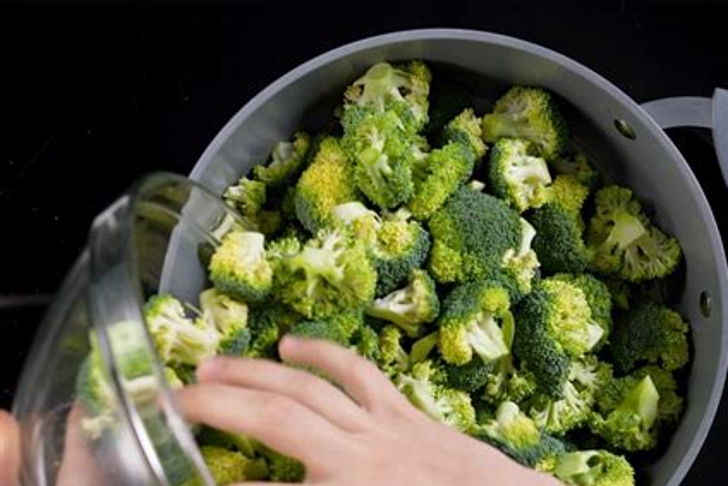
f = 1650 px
<question>Quick one: how much further out is point (x=97, y=16) than point (x=2, y=467)? I need it in millimeters. Tell me briefly.</question>
<answer>About 113 millimeters.</answer>
<question>what's the real distance the broccoli floret at (x=327, y=275) to point (x=98, y=151)
I need it in millimeters. Tell me briefly.</question>
<answer>Around 160 millimeters, point to point.</answer>
<question>Taking depth into account, what's the distance between point (x=97, y=16) and point (x=2, y=467)? I need it in millimeters. Answer in a sentence.</question>
<answer>That's roughly 242 millimeters.</answer>
<question>Point (x=98, y=151) closer than 500 millimeters to the lens? Write 1 for yes and 0 for no.</question>
<answer>0</answer>
<question>How far away does the broccoli floret at (x=327, y=275) sit from the point where this was shot? I need it in millimeters. Tell me briefly.</question>
<answer>Approximately 733 millimeters.</answer>
<question>how about point (x=349, y=14), is it farther than 650 millimeters from the camera
Write 1 for yes and 0 for no.</question>
<answer>1</answer>
